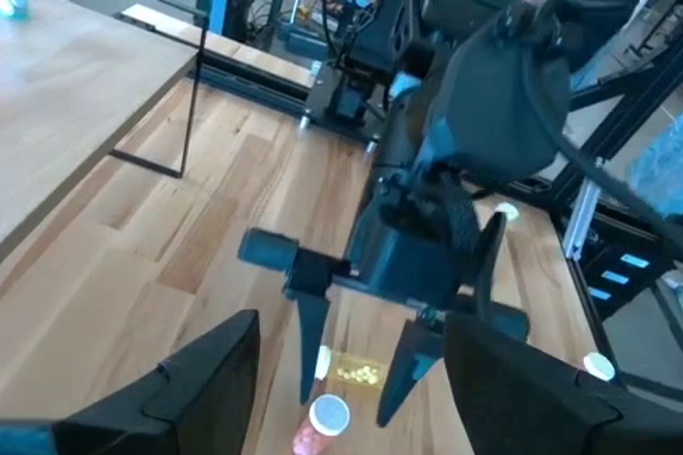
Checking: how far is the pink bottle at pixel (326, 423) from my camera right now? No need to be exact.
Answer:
It's 30 centimeters away.
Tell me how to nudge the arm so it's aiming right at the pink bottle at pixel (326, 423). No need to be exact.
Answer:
Move 1 centimeter to the left and 15 centimeters down to align with the pink bottle at pixel (326, 423).
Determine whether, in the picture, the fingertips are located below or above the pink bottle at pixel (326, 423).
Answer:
The fingertips appear above the pink bottle at pixel (326, 423) in the picture.
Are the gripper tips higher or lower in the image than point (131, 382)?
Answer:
In the image, the gripper tips appear higher than point (131, 382).
